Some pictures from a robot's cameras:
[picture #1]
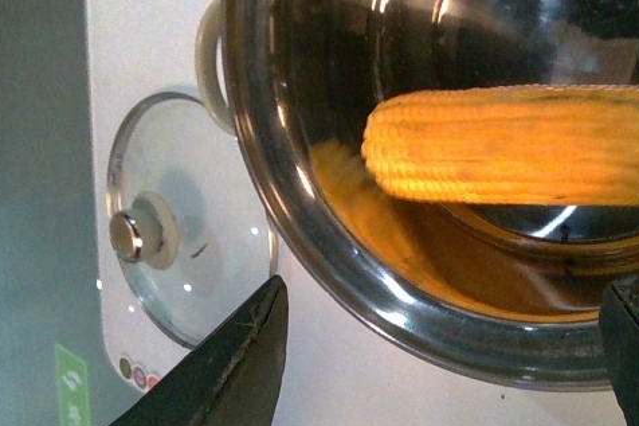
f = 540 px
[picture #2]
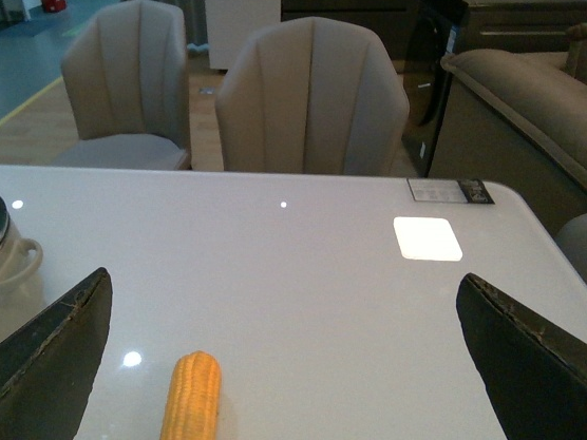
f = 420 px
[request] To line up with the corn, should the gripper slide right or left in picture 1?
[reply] Right.
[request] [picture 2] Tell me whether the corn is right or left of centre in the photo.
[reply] Left.
